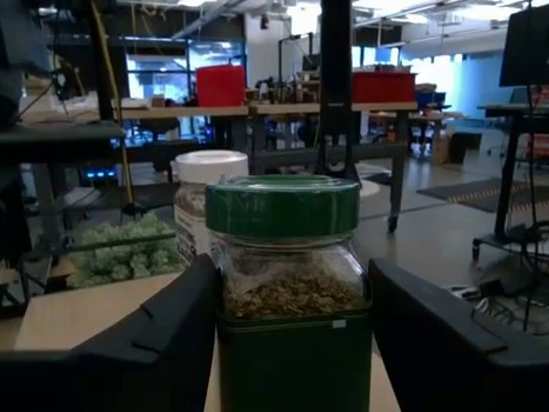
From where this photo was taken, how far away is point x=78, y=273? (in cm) 43.5 cm
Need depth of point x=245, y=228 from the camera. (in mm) 90 mm
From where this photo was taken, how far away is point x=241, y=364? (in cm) 8.9 cm
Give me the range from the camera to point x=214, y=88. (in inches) 69.3 in
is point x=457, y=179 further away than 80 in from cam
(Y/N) Y
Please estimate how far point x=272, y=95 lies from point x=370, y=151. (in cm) 96.5 cm
